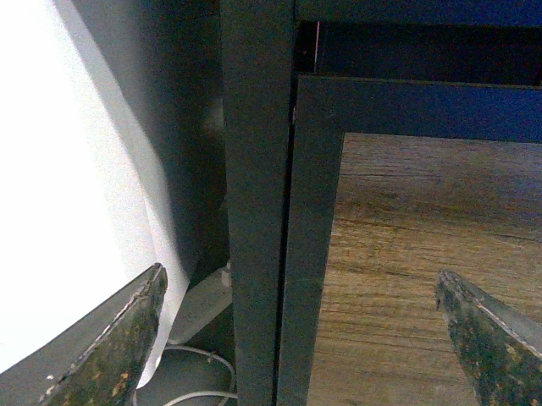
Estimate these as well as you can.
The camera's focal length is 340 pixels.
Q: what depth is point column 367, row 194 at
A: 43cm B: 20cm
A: B
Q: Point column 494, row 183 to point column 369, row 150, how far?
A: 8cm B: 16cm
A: A
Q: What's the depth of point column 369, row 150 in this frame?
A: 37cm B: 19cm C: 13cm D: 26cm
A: B
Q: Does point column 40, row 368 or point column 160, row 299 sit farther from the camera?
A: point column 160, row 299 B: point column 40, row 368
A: A
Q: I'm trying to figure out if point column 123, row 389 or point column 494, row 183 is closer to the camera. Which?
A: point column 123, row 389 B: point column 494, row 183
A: A
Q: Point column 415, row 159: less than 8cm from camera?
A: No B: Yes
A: A
